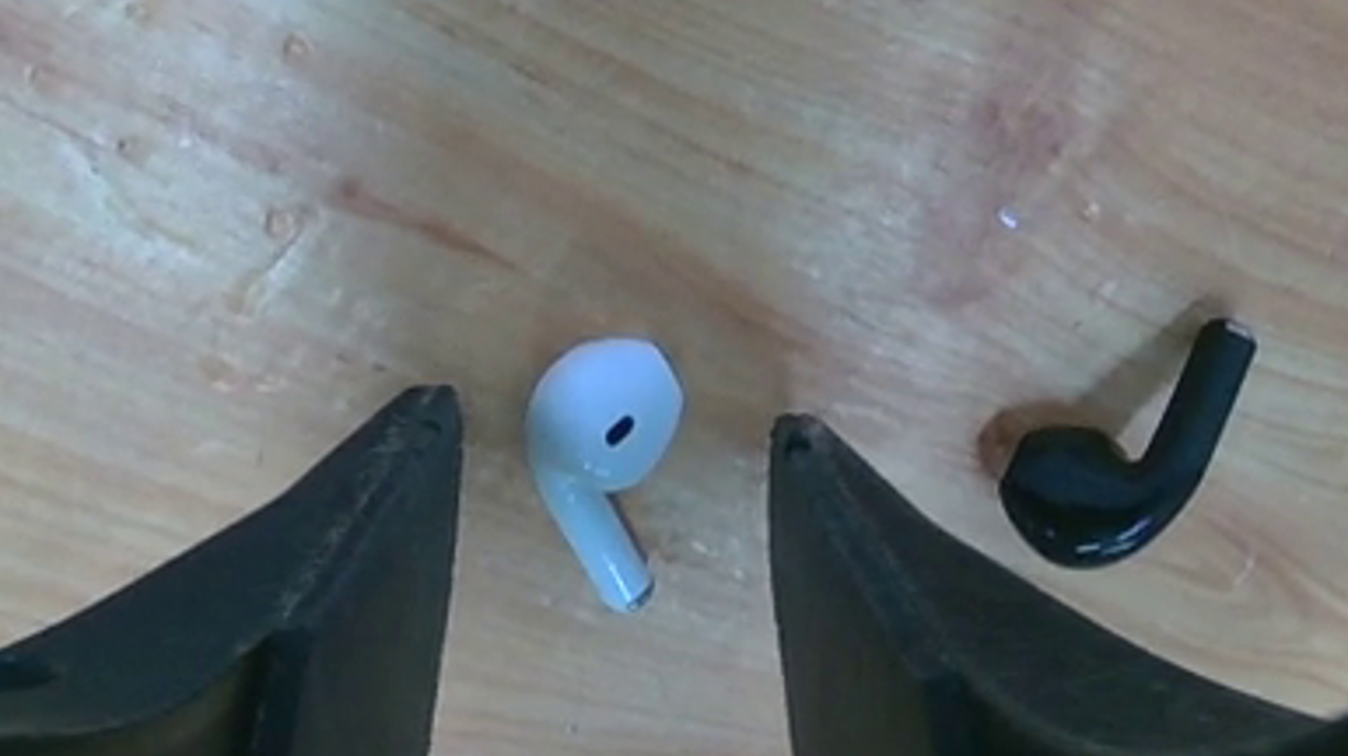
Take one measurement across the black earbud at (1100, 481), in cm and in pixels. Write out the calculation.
Real size ≈ 2.7 cm
Endpoints: (1020, 530), (1239, 398)
Size in pixels = sqrt((1239 - 1020)^2 + (530 - 398)^2) = 256 px
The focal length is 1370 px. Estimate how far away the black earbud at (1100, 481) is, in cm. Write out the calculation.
Depth = focal length * real size / size in pixels = 1370 * 2.7 / 256 = 14.4 cm
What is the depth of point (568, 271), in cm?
14.7
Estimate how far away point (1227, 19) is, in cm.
14.1
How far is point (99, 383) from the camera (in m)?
0.149
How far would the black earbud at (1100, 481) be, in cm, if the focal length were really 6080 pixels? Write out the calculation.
Depth = focal length * real size / size in pixels = 6080 * 2.7 / 256 = 64.1 cm
